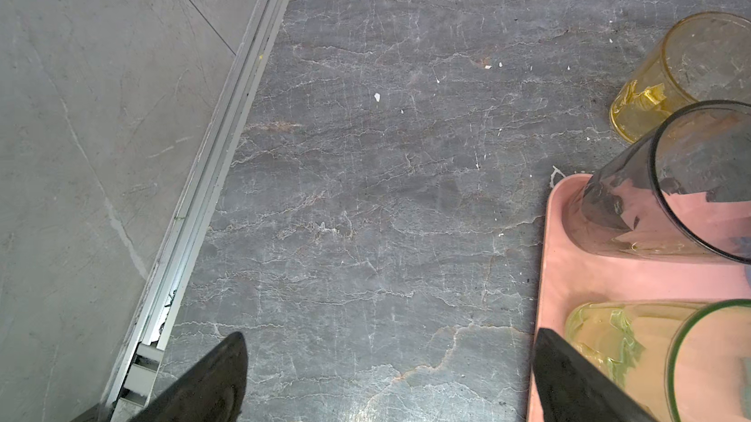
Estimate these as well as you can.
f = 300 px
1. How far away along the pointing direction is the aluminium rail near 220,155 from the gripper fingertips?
28.3 centimetres
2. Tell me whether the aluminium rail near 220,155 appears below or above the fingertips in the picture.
above
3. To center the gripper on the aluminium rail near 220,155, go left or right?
left
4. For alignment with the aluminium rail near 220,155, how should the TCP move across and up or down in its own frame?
20.3 centimetres to the left, 5.4 centimetres down
